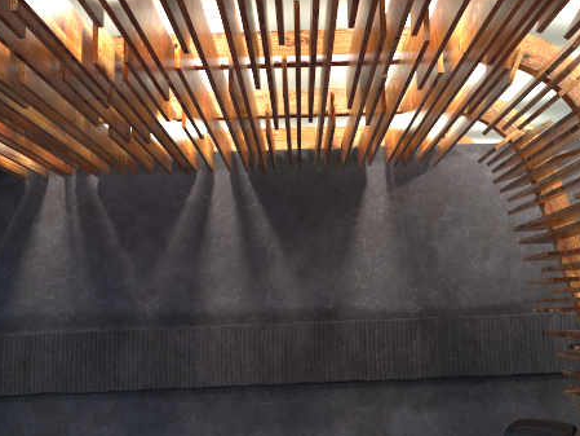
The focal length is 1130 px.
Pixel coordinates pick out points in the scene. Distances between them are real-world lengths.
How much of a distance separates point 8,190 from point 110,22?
2812 mm

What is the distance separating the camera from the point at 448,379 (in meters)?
9.08

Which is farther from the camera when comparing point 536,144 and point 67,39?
point 536,144

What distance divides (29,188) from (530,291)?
406 cm

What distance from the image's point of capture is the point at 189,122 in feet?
23.0

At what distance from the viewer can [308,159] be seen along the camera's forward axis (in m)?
9.22

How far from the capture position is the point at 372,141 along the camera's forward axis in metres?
7.68

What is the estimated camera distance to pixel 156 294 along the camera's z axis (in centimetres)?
915

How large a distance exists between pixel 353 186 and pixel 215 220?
3.72 ft

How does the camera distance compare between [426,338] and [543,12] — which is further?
[426,338]

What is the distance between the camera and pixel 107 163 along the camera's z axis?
328 inches

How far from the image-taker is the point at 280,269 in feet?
30.0

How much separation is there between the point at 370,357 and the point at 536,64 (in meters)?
3.73

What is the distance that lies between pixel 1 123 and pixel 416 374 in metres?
3.88

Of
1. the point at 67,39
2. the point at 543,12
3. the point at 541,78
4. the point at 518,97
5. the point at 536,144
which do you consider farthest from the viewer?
the point at 536,144

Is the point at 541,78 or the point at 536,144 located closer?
the point at 541,78

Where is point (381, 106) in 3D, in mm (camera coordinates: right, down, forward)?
(525, -630, 6483)

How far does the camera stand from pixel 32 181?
923 cm

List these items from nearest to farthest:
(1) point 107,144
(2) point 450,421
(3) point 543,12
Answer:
1. (3) point 543,12
2. (1) point 107,144
3. (2) point 450,421

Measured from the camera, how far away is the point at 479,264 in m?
9.14

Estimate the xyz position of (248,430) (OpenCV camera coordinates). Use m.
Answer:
(-0.31, 1.57, 9.07)

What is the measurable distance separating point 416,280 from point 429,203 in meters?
0.60

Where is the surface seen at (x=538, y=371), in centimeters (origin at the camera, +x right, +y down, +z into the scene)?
(192, 117, 905)
